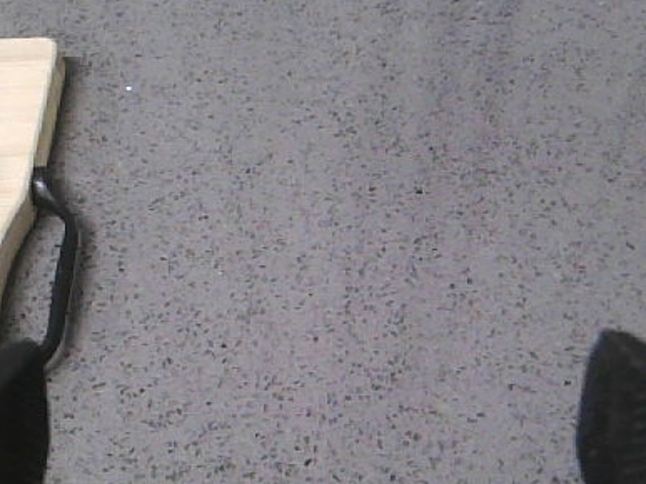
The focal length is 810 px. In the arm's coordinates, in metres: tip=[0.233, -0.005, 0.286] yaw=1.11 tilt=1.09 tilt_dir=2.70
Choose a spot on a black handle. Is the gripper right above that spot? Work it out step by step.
Black handle: at (60, 274)
Where the gripper would land: below the picture
Gap right in the picture ≈ -0.110 m
Gap up in the picture ≈ 0.133 m
Picture right, in the arm's axes = (cos(yaw), sin(yaw)) = (cos(1.11), sin(1.11)) = (0.445, 0.896)
Picture up, in the arm's axes = (-sin(yaw), cos(yaw)) = (-0.896, 0.445)
Move = gap right × picture right + gap up × picture up = -0.110 × (0.445, 0.896) + 0.133 × (-0.896, 0.445) = (-0.168, -0.039) m
New position = tip + move = (0.233, -0.005) + (-0.168, -0.039) = (0.065, -0.044) m
Length of the move = √((-0.168)² + (-0.039)²) = 0.172 m
Lined up (within 0.02 m)? 0.172 ≥ 0.02, so no
